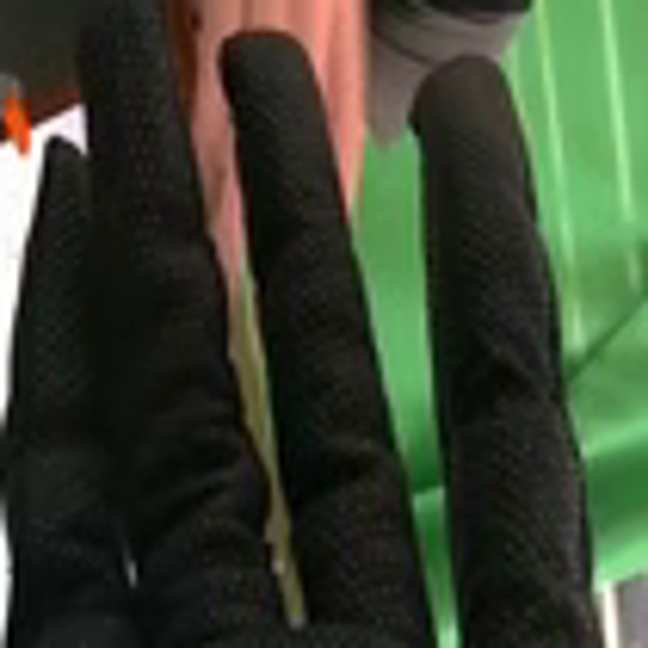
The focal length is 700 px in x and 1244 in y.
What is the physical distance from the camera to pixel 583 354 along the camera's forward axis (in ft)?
4.764

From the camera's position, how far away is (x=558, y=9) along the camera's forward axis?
1346 millimetres

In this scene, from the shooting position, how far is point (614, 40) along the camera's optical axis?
134.6cm

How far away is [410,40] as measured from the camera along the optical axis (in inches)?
23.52

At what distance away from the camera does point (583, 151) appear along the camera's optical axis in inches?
54.67

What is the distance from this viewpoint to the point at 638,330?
143.4 centimetres

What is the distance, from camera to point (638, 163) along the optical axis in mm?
1383

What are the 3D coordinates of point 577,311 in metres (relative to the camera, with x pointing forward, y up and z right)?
(1.441, 0.015, 0.518)

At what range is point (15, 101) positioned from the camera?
0.268 metres

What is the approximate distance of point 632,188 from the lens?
4.571 ft
